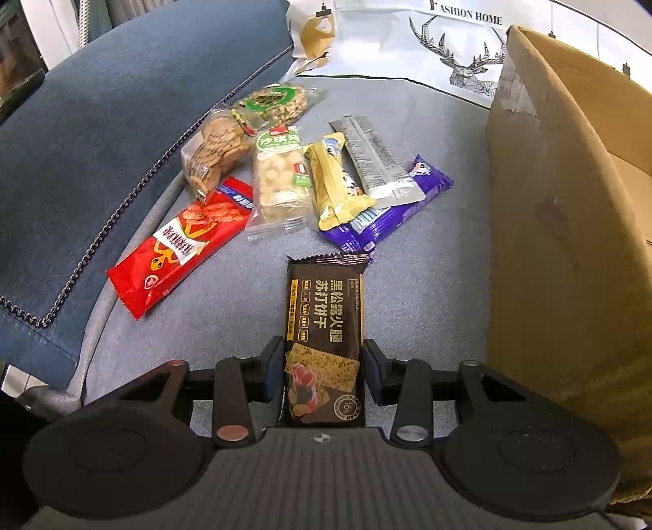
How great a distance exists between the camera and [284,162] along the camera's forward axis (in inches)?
8.86

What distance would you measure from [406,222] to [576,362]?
158mm

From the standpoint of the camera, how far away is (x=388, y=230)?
201mm

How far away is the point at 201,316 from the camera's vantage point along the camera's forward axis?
0.635 feet

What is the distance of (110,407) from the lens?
0.056m

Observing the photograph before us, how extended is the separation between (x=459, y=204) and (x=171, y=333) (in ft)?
0.767

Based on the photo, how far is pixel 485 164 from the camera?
9.45 inches

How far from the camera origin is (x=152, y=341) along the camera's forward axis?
0.187 meters

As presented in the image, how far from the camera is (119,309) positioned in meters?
0.203

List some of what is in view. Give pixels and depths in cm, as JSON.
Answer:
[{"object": "open brown cardboard box", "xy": [571, 244], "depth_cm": 9.2}, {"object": "dark brown rectangular cracker packet", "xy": [323, 342], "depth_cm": 14.5}]

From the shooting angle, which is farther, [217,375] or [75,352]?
[75,352]

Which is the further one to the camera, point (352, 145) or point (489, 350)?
point (352, 145)

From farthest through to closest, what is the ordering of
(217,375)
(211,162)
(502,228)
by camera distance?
(211,162), (502,228), (217,375)

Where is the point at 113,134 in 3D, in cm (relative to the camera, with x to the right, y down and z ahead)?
(-16.6, -11.1, 17.9)

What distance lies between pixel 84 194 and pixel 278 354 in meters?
0.192

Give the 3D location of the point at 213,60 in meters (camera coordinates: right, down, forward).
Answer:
(-0.118, -0.229, 0.250)

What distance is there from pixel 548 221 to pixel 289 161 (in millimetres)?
184

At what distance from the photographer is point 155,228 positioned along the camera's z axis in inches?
9.46
